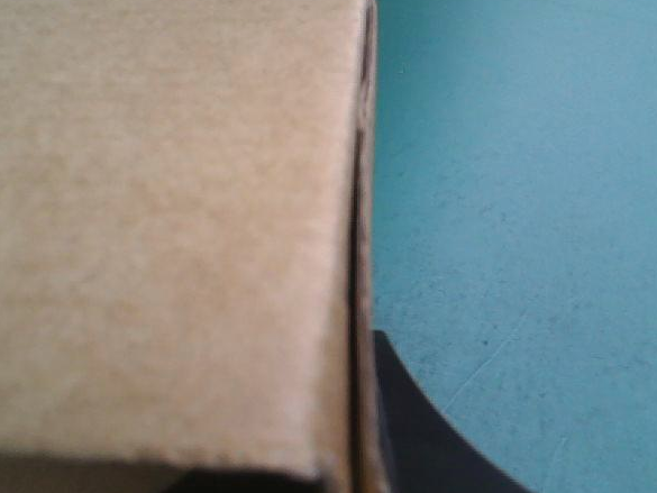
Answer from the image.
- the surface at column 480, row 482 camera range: 6.9 centimeters
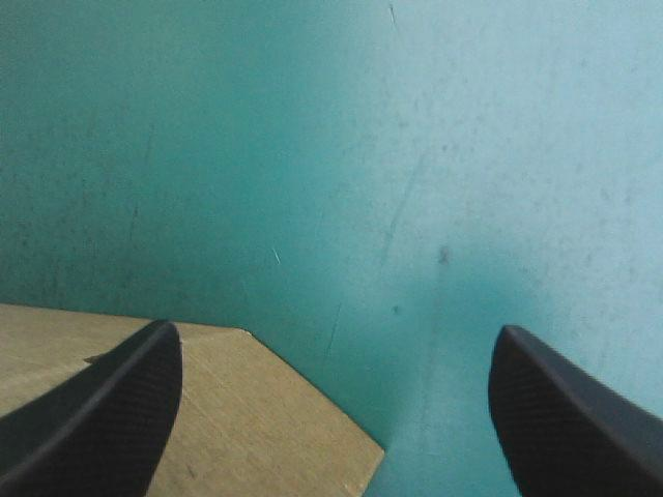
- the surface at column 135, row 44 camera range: 33.4 centimeters
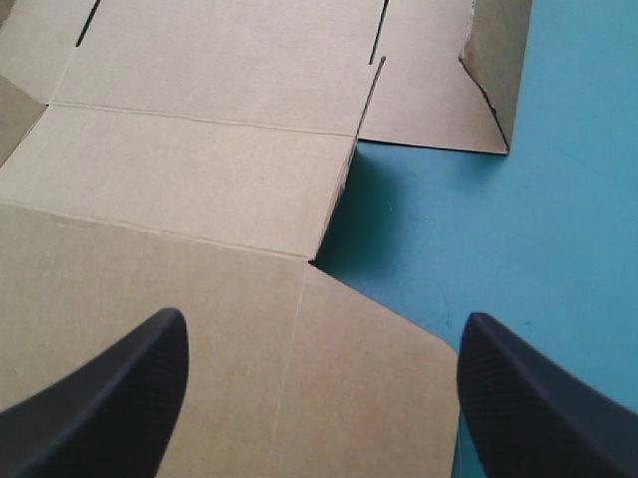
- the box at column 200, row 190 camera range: 36.1 centimeters
